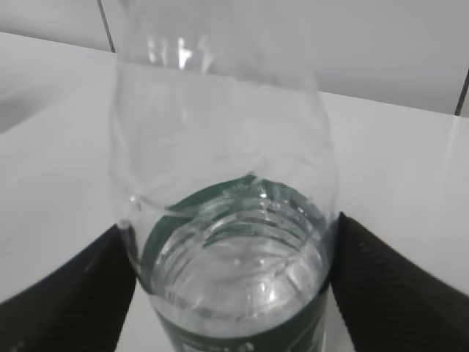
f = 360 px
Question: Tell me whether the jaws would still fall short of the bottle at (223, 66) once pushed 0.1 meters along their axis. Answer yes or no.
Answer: yes

